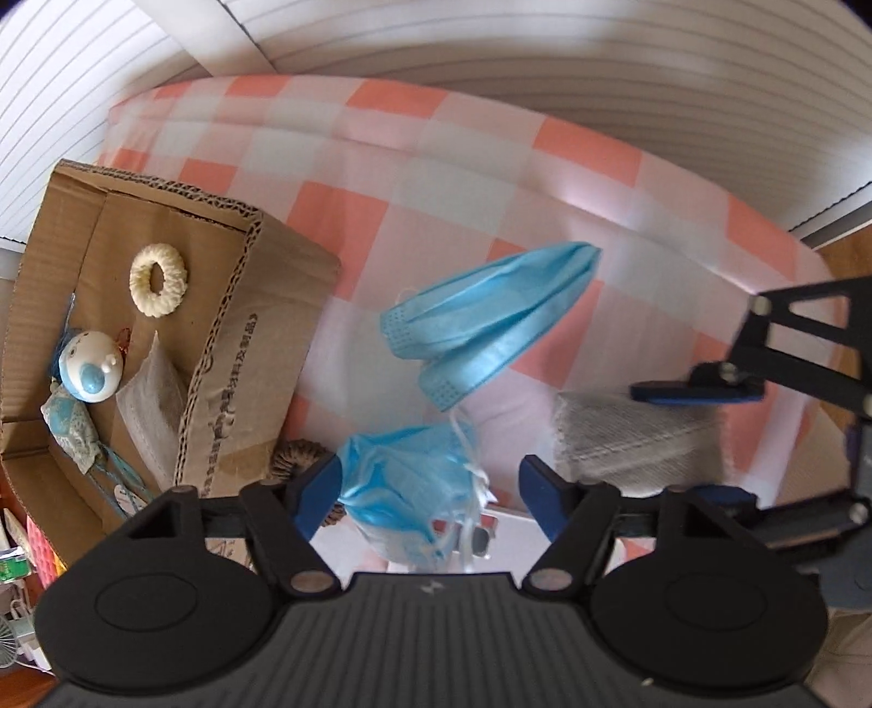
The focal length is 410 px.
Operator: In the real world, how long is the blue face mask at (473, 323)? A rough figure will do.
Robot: 7 centimetres
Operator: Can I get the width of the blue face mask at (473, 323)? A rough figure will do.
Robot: 3 centimetres
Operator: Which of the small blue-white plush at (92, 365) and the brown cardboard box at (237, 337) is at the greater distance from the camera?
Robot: The small blue-white plush
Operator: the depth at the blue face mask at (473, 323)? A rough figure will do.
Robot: 14 centimetres
